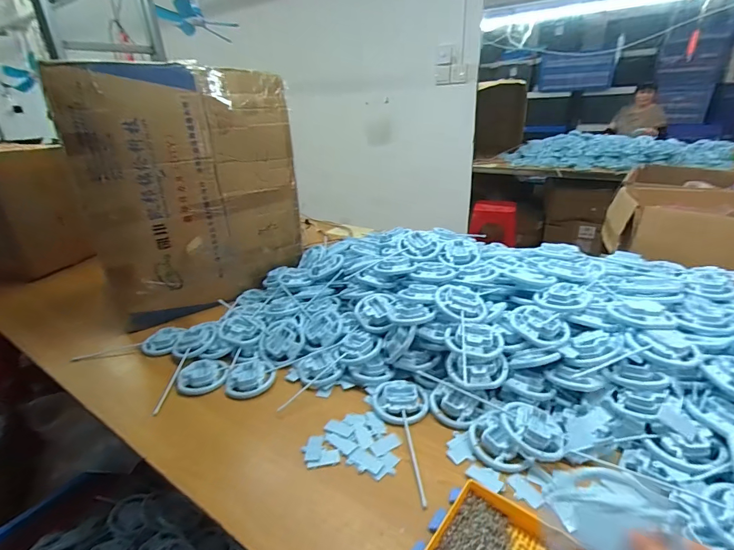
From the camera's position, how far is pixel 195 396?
77.2 centimetres

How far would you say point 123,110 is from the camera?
2.930ft

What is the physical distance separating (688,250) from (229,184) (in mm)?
1664

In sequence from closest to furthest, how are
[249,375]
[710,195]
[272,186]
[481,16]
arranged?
1. [249,375]
2. [272,186]
3. [710,195]
4. [481,16]

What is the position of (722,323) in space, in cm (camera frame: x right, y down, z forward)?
(64.3, 8.8, 68.5)

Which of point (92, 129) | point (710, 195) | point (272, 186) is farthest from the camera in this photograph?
point (710, 195)

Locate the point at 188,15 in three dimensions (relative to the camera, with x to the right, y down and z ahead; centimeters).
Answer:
(-92.8, -135.2, 196.4)

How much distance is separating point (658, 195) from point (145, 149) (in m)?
2.230

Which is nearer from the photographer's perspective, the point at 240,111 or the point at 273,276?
the point at 240,111

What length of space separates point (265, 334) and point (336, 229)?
39.19 inches

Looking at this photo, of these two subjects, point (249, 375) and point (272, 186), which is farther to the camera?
point (272, 186)

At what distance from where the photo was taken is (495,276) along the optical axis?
836 mm

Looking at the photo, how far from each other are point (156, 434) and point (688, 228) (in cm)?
183.8

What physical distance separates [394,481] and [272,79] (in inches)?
40.71

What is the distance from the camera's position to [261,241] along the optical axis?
1139 millimetres

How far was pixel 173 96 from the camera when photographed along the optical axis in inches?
37.23

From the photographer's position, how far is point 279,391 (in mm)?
766

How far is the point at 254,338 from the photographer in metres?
0.877

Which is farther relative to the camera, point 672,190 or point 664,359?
point 672,190

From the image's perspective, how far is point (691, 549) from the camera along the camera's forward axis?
31.5 cm

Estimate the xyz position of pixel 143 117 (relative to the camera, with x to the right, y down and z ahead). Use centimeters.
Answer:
(-54.4, -38.3, 92.0)

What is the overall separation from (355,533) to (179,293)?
790mm

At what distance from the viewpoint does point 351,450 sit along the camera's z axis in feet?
2.050
